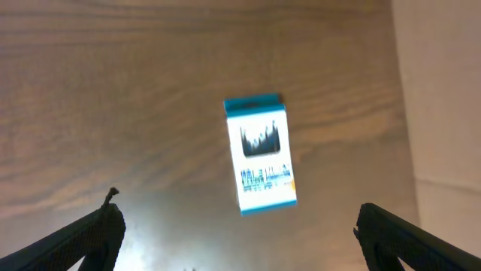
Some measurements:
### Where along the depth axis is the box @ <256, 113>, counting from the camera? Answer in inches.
12.1 inches

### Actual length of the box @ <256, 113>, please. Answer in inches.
5.9 inches

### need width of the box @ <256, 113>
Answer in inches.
2.9 inches

